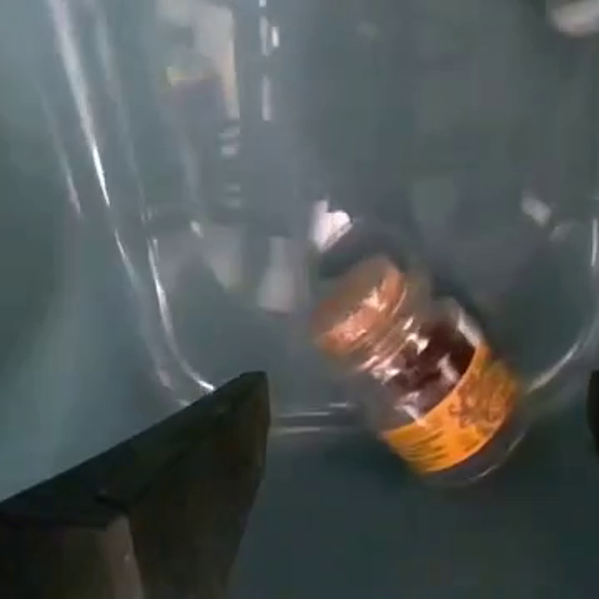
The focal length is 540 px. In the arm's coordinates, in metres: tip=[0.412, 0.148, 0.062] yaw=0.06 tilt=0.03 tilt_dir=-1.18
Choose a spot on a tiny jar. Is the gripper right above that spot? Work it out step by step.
Tiny jar: at (413, 381)
Going straight down, the gripper lands at: (417, 302)
Gap right in the picture: about -0.001 m
Gap up in the picture: about -0.022 m
Picture right, in the arm's axes = (cos(yaw), sin(yaw)) = (cos(0.06), sin(0.06)) = (0.998, 0.060)
Picture up, in the arm's axes = (-sin(yaw), cos(yaw)) = (-0.060, 0.998)
Move = gap right * picture right + gap up * picture up = -0.001 * (0.998, 0.060) + (-0.022) * (-0.060, 0.998) = (0.000, -0.022) m
Goal = tip + move = (0.412, 0.148) + (0.000, -0.022) = (0.412, 0.126) m
Distance to move = sqrt(0.000^2 + (-0.022)^2) = 0.022 m
Lined up (within 0.02 m)? 0.022 >= 0.02, so no
